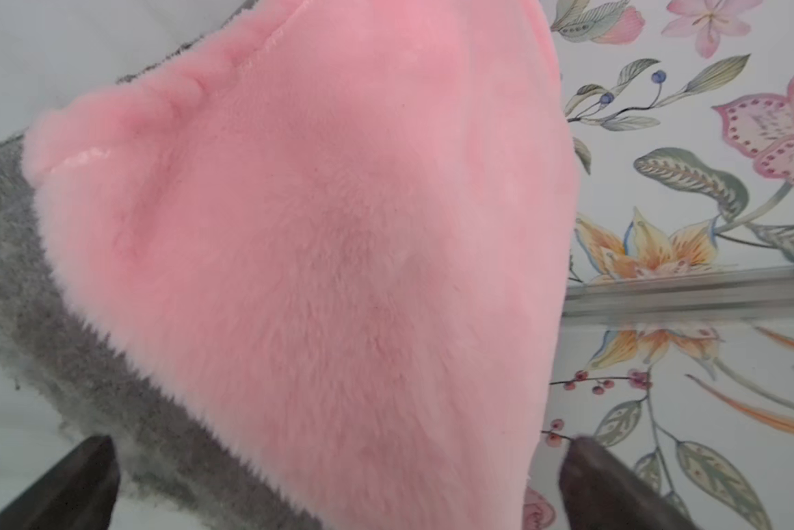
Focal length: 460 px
Across and up/down, how far is the pink blanket @ (319, 209) from where the TCP is pointing? In centimetres, please.
=> 0.7 centimetres left, 2.2 centimetres up.
